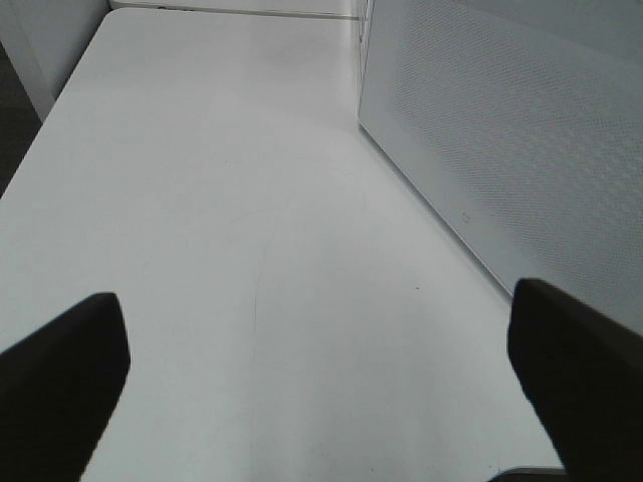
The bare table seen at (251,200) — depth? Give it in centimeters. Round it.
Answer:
~47 centimeters
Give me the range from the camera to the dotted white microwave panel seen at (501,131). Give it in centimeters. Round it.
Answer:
~35 centimeters
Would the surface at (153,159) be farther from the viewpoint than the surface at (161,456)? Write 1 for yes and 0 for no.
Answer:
1
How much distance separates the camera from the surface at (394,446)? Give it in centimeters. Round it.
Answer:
~34 centimeters
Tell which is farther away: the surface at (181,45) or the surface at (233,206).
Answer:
the surface at (181,45)
